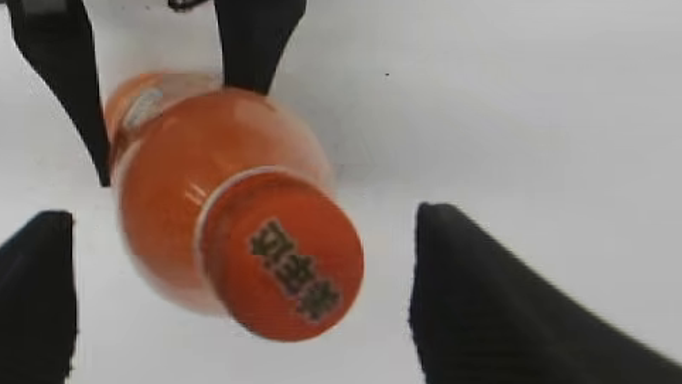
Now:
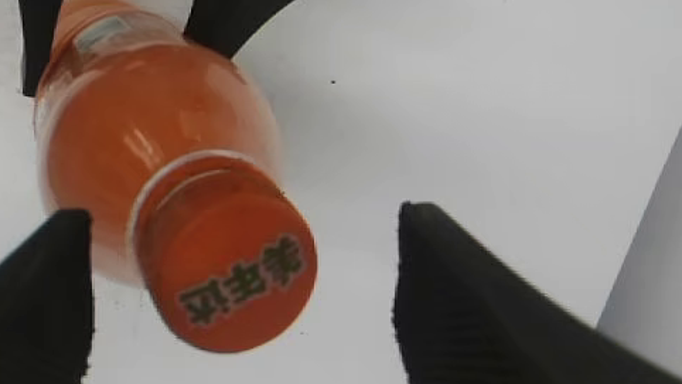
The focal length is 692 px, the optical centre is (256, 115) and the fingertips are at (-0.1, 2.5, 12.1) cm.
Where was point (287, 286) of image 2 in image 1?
[335, 272]
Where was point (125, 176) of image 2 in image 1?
[181, 217]
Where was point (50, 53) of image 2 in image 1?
[108, 142]
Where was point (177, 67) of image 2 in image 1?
[204, 112]
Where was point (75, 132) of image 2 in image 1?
[134, 196]
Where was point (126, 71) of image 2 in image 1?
[163, 131]
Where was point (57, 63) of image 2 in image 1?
[115, 147]
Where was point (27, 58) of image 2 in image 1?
[91, 154]
